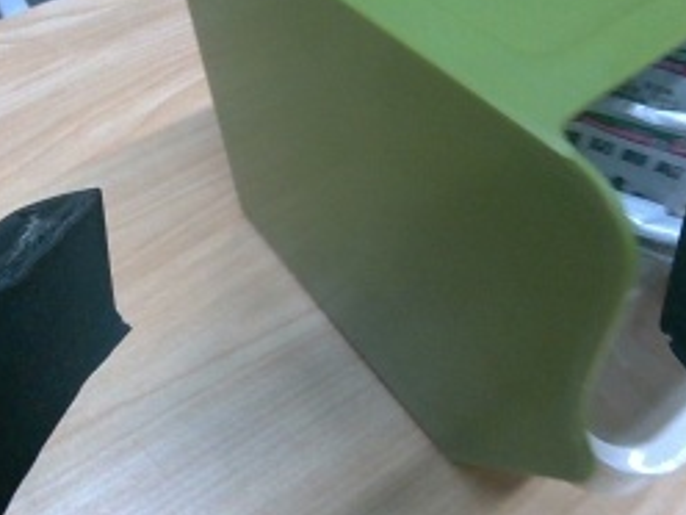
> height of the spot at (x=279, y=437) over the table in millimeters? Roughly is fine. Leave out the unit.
0
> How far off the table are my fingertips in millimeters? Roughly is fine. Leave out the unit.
92
